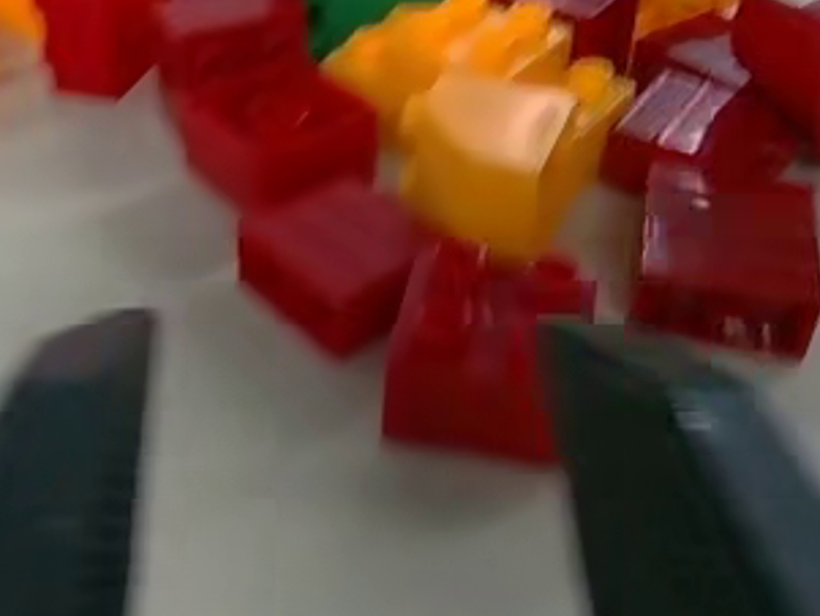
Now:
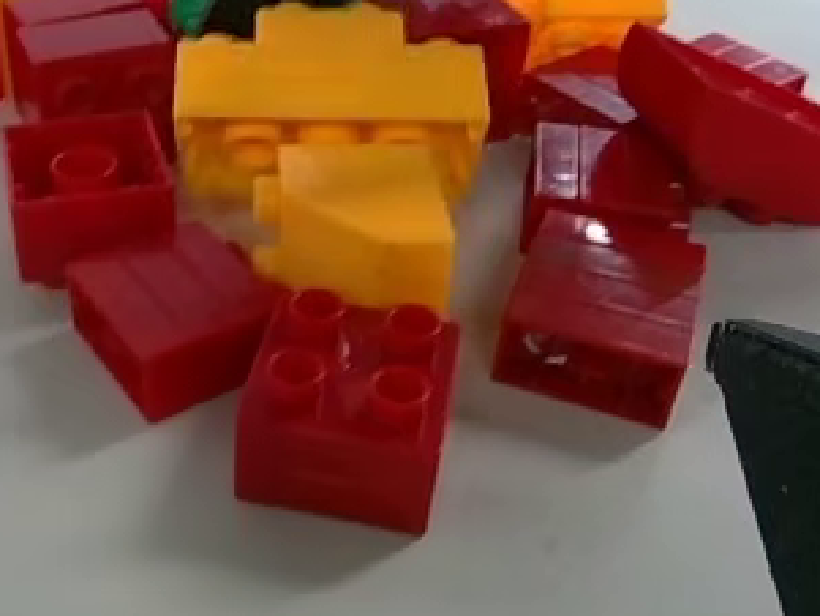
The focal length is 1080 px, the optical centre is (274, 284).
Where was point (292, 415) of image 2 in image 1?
[445, 357]
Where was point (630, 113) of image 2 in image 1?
[745, 76]
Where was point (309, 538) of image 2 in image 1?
[459, 475]
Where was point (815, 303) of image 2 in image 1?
out of view
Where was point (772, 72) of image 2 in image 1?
out of view
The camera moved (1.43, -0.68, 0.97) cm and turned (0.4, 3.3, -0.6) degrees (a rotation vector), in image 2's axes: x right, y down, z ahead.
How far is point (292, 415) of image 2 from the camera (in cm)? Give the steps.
Match in image 1: (445, 357)
Lens distortion: small
Corrected for the turn = (445, 357) rotated by (-0.4, -3.3, 0.6) degrees = (381, 365)
Shift in x = 381 - 292 = 89 px
Pixels from centre = 381 - 274 = 107 px
Depth = (focal length * move right - pixels from centre * move ahead) / shift = (1080 * 1.43 - 107 * 0.97) / 89 = (1544.4 - 103.79) / 89 = 1440.61 / 89 = 16.2 cm
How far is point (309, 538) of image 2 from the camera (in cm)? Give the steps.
Match in image 1: (459, 475)
Lens distortion: small
Corrected for the turn = (459, 475) rotated by (-0.4, -3.3, 0.6) degrees = (394, 483)
Shift in x = 394 - 309 = 85 px
Pixels from centre = 394 - 274 = 120 px
Depth = (focal length * move right - pixels from centre * move ahead) / shift = (1080 * 1.43 - 120 * 0.97) / 85 = (1544.4 - 116.4) / 85 = 1428 / 85 = 16.8 cm
